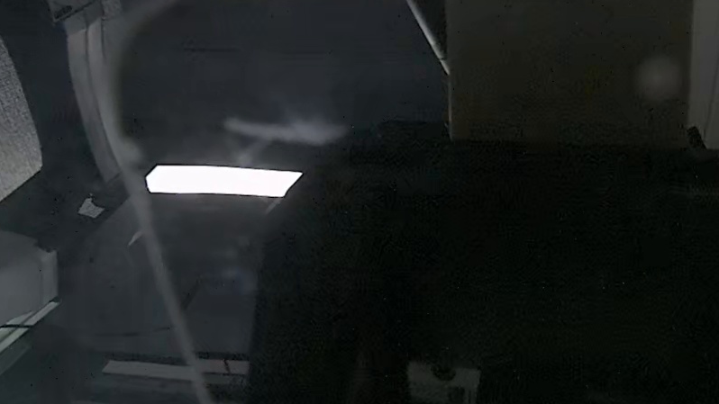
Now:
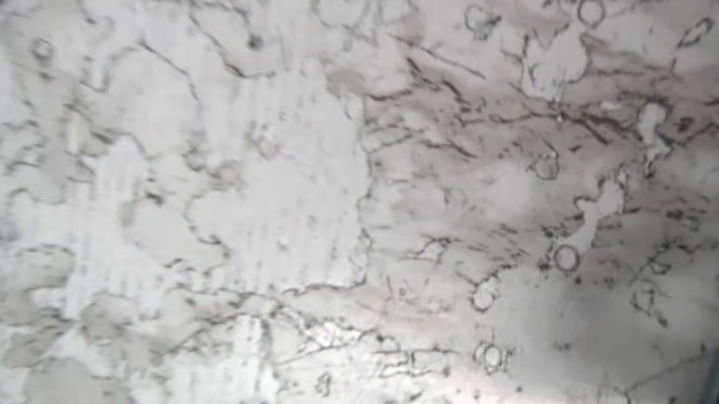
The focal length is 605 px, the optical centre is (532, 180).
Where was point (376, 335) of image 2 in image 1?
out of view
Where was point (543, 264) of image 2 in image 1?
out of view
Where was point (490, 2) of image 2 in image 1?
out of view
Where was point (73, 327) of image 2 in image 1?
out of view
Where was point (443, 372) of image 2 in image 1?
out of view
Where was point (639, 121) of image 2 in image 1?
out of view
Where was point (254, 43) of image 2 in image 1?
out of view
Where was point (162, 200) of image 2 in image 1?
out of view
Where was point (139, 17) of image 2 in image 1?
out of view
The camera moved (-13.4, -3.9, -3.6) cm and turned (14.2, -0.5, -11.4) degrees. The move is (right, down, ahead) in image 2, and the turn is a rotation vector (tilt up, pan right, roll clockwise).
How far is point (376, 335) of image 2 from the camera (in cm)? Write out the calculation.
In image 1: out of view, so can't triangulate
Depth ≈ 13.5 cm
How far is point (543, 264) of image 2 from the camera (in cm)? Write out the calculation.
In image 1: out of view, so can't triangulate
Depth ≈ 12.7 cm
